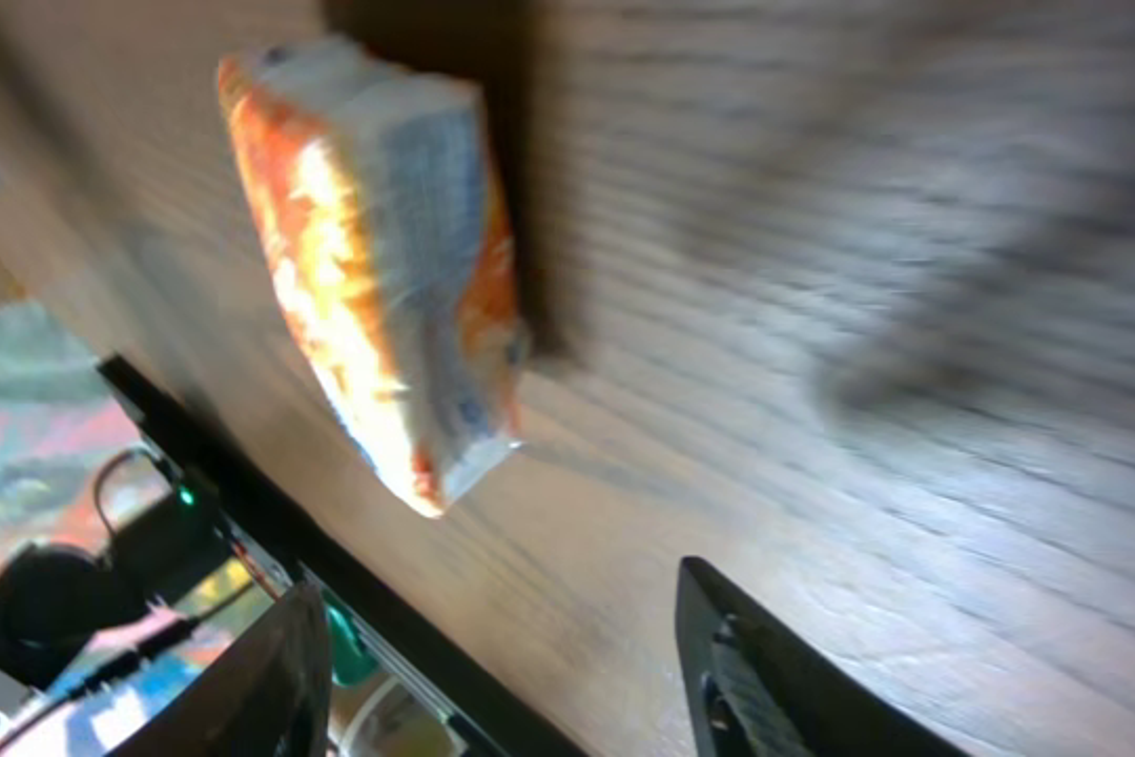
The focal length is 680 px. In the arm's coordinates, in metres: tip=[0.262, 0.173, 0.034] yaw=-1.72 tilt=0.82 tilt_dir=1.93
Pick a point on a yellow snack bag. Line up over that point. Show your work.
Yellow snack bag: at (368, 175)
Spot straight below the gripper: (674, 428)
Error right in the picture ≈ -0.034 m
Error up in the picture ≈ 0.050 m
Picture right, in the arm's axes = (cos(yaw), sin(yaw)) = (cos(-1.72), sin(-1.72)) = (-0.149, -0.989)
Picture up, in the arm's axes = (-sin(yaw), cos(yaw)) = (0.989, -0.149)
Move = error right * picture right + error up * picture up = -0.034 * (-0.149, -0.989) + 0.050 * (0.989, -0.149) = (0.055, 0.026) m
Goal = tip + move = (0.262, 0.173) + (0.055, 0.026) = (0.317, 0.199) m
Length of the move = sqrt(0.055^2 + 0.026^2) = 0.061 m
Lined up to begin with (within 0.02 m)? 0.061 >= 0.02, so no
